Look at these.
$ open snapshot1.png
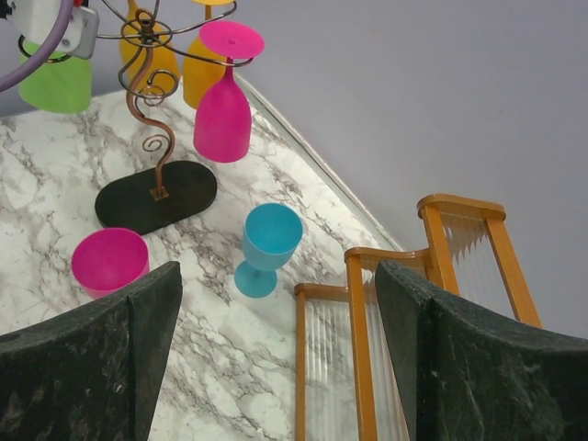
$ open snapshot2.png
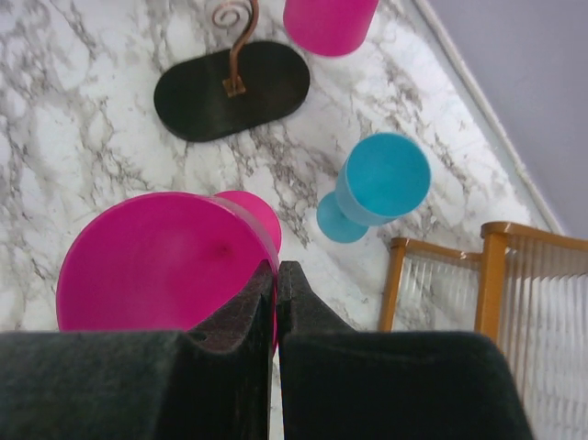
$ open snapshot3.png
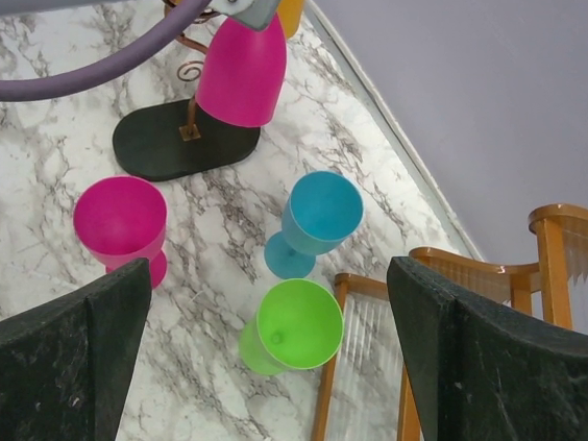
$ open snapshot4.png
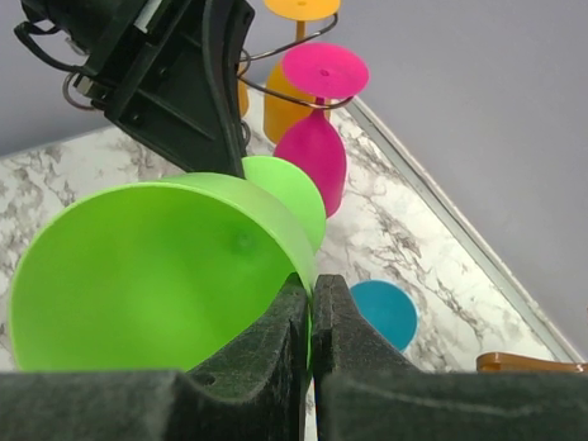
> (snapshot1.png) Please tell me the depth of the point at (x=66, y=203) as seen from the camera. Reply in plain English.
Relative to the camera, the point at (x=66, y=203) sits at a depth of 622 millimeters.
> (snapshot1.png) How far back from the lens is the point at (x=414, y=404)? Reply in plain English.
Relative to the camera, the point at (x=414, y=404) sits at a depth of 106 millimeters.
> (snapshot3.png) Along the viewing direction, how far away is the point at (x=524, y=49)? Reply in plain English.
From where the picture was taken, the point at (x=524, y=49) is about 508 millimeters away.
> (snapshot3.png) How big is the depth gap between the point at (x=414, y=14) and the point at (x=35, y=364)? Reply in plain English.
The additional distance from the camera to the point at (x=414, y=14), beyond the point at (x=35, y=364), is 555 millimeters.
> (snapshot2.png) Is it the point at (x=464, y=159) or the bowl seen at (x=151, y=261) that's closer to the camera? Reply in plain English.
Comparing the point at (x=464, y=159) with the bowl seen at (x=151, y=261), the nearer to the camera is the bowl seen at (x=151, y=261).
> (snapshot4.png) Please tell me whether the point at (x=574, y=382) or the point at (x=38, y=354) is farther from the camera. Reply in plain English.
Of the point at (x=574, y=382) and the point at (x=38, y=354), the one with the larger depth is the point at (x=38, y=354).
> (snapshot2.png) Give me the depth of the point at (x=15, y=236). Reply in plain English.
As far as I can tell, the point at (x=15, y=236) is 437 millimeters from the camera.
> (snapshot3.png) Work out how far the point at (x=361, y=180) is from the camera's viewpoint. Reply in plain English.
The distance between the lens and the point at (x=361, y=180) is 669 millimeters.
